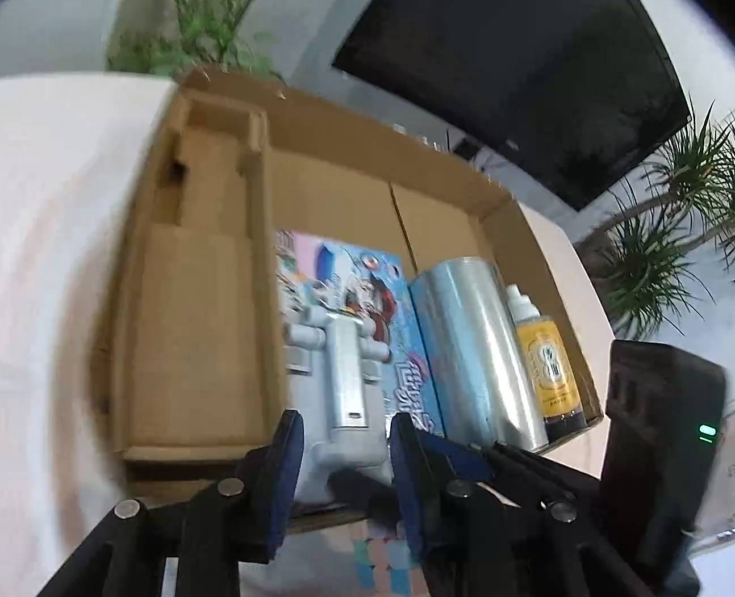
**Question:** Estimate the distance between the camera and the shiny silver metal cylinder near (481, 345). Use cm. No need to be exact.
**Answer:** 24

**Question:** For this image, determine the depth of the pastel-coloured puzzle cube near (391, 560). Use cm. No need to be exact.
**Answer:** 21

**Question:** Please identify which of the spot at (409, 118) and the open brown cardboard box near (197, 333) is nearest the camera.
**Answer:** open brown cardboard box near (197, 333)

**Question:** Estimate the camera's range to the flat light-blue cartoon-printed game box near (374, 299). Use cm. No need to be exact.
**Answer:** 26

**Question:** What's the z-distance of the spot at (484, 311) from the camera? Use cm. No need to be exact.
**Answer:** 25

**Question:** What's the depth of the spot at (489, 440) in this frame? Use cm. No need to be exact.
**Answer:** 22

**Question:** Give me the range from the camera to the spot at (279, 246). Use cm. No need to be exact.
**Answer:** 24

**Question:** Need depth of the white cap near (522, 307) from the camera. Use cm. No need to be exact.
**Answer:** 31

